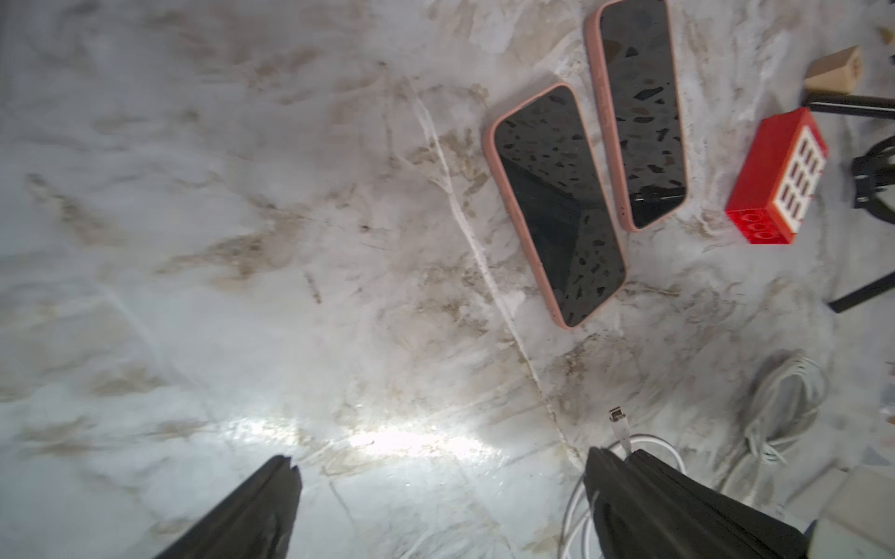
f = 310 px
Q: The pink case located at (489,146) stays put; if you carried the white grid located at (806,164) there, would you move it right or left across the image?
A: Left.
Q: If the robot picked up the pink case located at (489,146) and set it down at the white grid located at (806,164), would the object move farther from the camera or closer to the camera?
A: Farther.
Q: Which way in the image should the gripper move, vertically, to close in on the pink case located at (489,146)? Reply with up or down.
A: Up.
